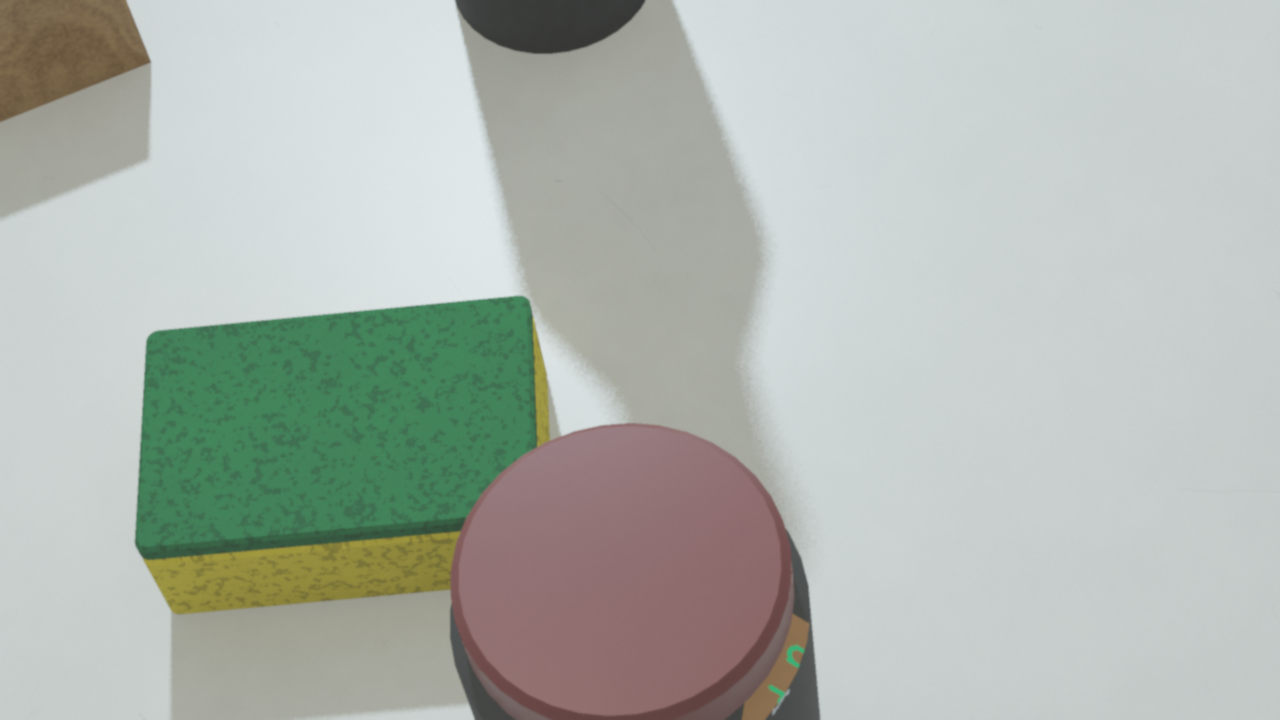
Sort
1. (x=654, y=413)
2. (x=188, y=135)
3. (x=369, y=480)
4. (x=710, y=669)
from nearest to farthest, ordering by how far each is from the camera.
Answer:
1. (x=710, y=669)
2. (x=369, y=480)
3. (x=654, y=413)
4. (x=188, y=135)

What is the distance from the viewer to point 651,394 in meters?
0.69

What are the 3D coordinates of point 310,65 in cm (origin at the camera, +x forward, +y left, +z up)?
(75.8, 9.5, 8.5)

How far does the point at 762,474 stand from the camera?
0.67 metres

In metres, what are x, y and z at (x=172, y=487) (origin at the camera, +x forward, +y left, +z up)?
(0.644, 0.115, -0.031)

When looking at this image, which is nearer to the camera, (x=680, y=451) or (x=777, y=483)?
(x=680, y=451)

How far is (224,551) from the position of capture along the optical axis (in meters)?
0.64

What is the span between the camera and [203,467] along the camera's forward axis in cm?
64.6

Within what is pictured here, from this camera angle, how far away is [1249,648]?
24.95 inches

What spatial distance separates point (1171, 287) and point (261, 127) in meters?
0.26

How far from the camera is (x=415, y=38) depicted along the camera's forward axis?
759mm

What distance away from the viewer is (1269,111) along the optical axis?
717 millimetres

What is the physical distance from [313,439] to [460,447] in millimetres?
37

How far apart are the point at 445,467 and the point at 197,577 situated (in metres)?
0.07

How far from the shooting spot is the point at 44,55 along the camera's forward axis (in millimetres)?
744

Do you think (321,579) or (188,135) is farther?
(188,135)

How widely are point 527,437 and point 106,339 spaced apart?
140 mm

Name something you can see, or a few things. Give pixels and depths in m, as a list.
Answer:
- sponge [329, 449]: 0.645 m
